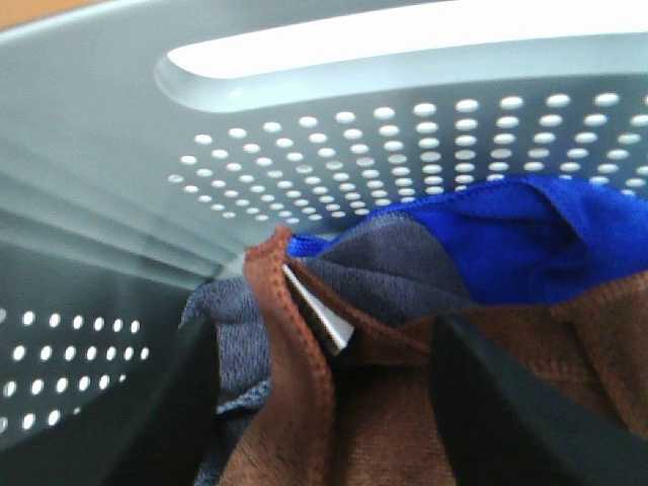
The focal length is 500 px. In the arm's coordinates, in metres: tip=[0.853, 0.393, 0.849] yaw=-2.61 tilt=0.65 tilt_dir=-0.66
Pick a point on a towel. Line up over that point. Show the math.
Towel: at (295, 406)
Going straight down, the gripper lands at: (330, 351)
Gap right in the picture ≈ -0.010 m
Gap up in the picture ≈ -0.014 m
Picture right, in the arm's axes = (cos(yaw), sin(yaw)) = (cos(-2.61), sin(-2.61)) = (-0.862, -0.507)
Picture up, in the arm's axes = (-sin(yaw), cos(yaw)) = (0.507, -0.862)
Move = gap right × picture right + gap up × picture up = -0.010 × (-0.862, -0.507) + (-0.014) × (0.507, -0.862) = (0.002, 0.017) m
Target = tip + move = (0.853, 0.393) + (0.002, 0.017) = (0.855, 0.410) m
Distance to move = √(0.002² + 0.017²) = 0.017 m
Lined up before moving (within 0.02 m)? 0.017 < 0.02, so yes
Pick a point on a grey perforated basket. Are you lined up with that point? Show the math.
Grey perforated basket: at (102, 152)
Going straight down, the gripper lands at: (330, 351)
Gap right in the picture ≈ -0.064 m
Gap up in the picture ≈ 0.055 m
Picture right, in the arm's axes = (cos(yaw), sin(yaw)) = (cos(-2.61), sin(-2.61)) = (-0.862, -0.507)
Picture up, in the arm's axes = (-sin(yaw), cos(yaw)) = (0.507, -0.862)
Move = gap right × picture right + gap up × picture up = -0.064 × (-0.862, -0.507) + 0.055 × (0.507, -0.862) = (0.083, -0.015) m
Target = tip + move = (0.853, 0.393) + (0.083, -0.015) = (0.936, 0.378) m
Distance to move = √(0.083² + (-0.015)²) = 0.084 m
Lined up (within 0.02 m)? 0.084 ≥ 0.02, so no
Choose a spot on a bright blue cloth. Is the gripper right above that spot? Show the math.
Bright blue cloth: at (527, 228)
Going straight down, the gripper lands at: (330, 351)
Gap right in the picture ≈ 0.058 m
Gap up in the picture ≈ 0.044 m
Picture right, in the arm's axes = (cos(yaw), sin(yaw)) = (cos(-2.61), sin(-2.61)) = (-0.862, -0.507)
Picture up, in the arm's axes = (-sin(yaw), cos(yaw)) = (0.507, -0.862)
Move = gap right × picture right + gap up × picture up = 0.058 × (-0.862, -0.507) + 0.044 × (0.507, -0.862) = (-0.028, -0.067) m
Target = tip + move = (0.853, 0.393) + (-0.028, -0.067) = (0.825, 0.326) m
Distance to move = √((-0.028)² + (-0.067)²) = 0.073 m
Lined up (within 0.02 m)? 0.073 ≥ 0.02, so no
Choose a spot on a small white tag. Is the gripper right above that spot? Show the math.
Small white tag: at (322, 317)
Going straight down, the gripper lands at: (330, 351)
Gap right in the picture ≈ -0.002 m
Gap up in the picture ≈ 0.010 m
Picture right, in the arm's axes = (cos(yaw), sin(yaw)) = (cos(-2.61), sin(-2.61)) = (-0.862, -0.507)
Picture up, in the arm's axes = (-sin(yaw), cos(yaw)) = (0.507, -0.862)
Move = gap right × picture right + gap up × picture up = -0.002 × (-0.862, -0.507) + 0.010 × (0.507, -0.862) = (0.007, -0.008) m
Target = tip + move = (0.853, 0.393) + (0.007, -0.008) = (0.860, 0.385) m
Distance to move = √(0.007² + (-0.008)²) = 0.011 m
Lined up (within 0.02 m)? 0.011 < 0.02, so yes
